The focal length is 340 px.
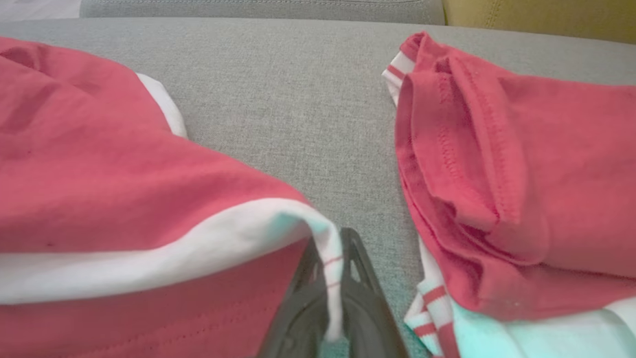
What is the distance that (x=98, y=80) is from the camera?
0.183m

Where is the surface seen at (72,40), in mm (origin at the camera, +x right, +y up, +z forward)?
(-204, 115, 294)

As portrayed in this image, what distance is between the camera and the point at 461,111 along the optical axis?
14.1cm

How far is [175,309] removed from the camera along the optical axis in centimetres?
10.4

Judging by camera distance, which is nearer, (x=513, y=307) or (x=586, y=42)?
(x=513, y=307)

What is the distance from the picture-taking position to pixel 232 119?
0.653 ft

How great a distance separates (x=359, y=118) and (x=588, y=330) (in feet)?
0.468

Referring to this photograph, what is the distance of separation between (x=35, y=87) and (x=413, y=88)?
5.83 inches

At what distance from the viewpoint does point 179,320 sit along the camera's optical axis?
0.105m

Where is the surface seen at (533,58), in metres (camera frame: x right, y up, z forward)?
(0.167, 0.094, 0.264)

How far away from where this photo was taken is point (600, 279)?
4.27 inches

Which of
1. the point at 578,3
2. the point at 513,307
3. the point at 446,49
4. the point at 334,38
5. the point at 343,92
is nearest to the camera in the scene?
the point at 513,307

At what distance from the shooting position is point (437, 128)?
0.471ft

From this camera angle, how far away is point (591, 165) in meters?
0.124

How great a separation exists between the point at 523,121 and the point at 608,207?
0.150 ft

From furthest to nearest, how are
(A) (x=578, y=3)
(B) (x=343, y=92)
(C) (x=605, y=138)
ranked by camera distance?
(A) (x=578, y=3)
(B) (x=343, y=92)
(C) (x=605, y=138)

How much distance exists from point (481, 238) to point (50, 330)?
0.461ft

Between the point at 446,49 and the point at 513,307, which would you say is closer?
the point at 513,307

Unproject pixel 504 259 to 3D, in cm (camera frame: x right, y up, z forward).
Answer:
(6.1, -2.6, 10.6)

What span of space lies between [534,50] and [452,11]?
274mm

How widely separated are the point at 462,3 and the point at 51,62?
48.9 cm

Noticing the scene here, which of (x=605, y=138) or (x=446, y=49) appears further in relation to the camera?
(x=446, y=49)

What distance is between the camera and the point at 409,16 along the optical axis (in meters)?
0.491
